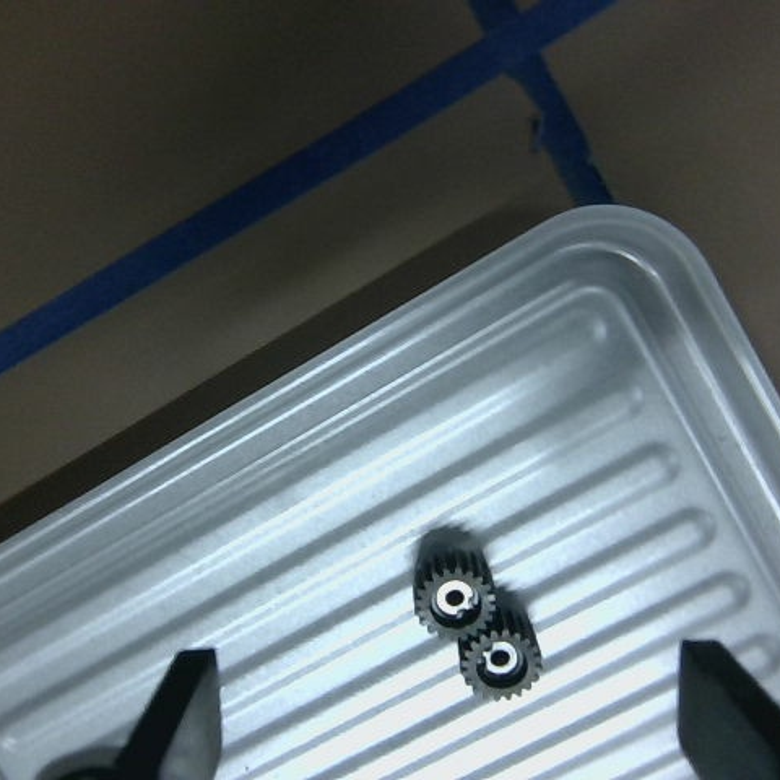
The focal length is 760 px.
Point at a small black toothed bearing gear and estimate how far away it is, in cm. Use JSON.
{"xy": [455, 600], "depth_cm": 20.0}
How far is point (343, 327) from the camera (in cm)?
20.0
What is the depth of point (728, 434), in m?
0.20
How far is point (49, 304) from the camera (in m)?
0.20
